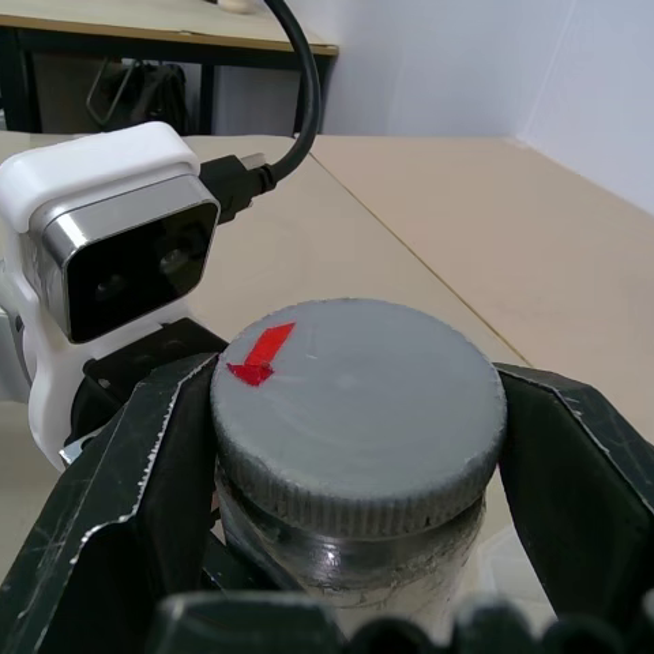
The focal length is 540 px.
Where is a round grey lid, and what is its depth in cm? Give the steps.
Pixel: (360, 414)
Opposite edges: (214, 418), (504, 418)
Apparent size = 504 - 214 = 290 px
True size ≈ 4.4 cm
Distance from the camera = focal length * true size / apparent size = 540 * 4.4 / 290 = 8.2 cm
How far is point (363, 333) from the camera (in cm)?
9.6
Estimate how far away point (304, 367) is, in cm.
8.9
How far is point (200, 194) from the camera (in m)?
0.127
